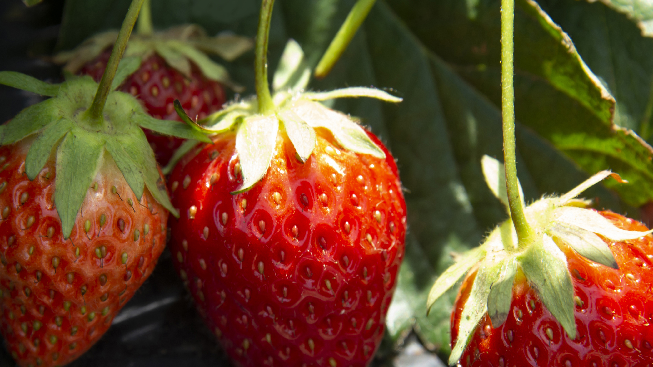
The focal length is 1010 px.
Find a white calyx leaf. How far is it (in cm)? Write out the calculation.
Pixel: (550, 280)
Edge pixels: (535, 240), (573, 337)
Apparent span = sqrt((573 - 535)^2 + (337 - 240)^2) = 104 px
Actual span: about 1.5 cm
Distance = focal length * actual span / apparent span = 1010 * 1.5 / 104 = 14.6 cm
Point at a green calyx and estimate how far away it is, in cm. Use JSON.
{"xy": [86, 138], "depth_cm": 14.6}
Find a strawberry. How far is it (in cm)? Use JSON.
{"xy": [576, 336], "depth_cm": 14.2}
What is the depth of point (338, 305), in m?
0.154
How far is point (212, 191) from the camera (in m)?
0.153
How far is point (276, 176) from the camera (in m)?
0.150
